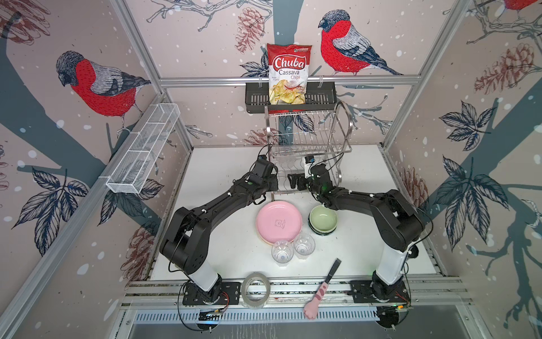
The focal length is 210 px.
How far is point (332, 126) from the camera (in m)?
0.966
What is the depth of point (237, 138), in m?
1.242
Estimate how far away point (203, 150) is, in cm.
125.2
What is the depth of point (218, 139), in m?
1.249
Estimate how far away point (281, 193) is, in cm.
94.9
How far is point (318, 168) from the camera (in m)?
0.770
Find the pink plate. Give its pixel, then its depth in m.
(277, 220), 0.908 m
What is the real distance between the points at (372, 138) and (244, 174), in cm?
89.8
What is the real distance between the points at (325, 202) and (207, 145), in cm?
85.7
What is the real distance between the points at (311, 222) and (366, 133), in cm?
68.9
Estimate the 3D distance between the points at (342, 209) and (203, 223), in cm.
44.1
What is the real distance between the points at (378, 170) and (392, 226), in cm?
69.8
